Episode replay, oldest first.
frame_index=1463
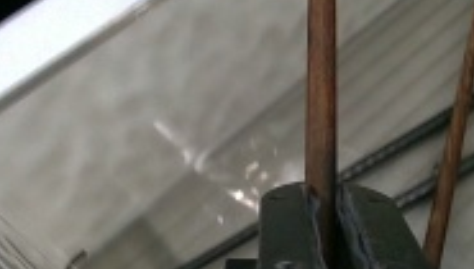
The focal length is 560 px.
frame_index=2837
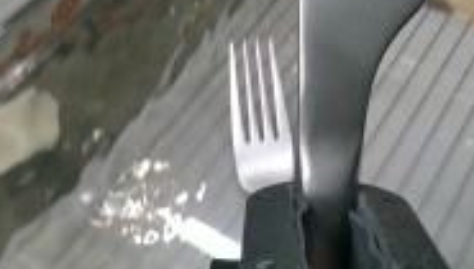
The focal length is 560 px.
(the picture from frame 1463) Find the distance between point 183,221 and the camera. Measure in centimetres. 21.4
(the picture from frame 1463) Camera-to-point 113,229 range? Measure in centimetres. 21.6
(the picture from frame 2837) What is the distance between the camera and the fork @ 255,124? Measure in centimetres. 23.8
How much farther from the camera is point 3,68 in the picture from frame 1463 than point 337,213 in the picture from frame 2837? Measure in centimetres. 19.8
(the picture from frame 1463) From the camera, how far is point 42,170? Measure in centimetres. 18.1
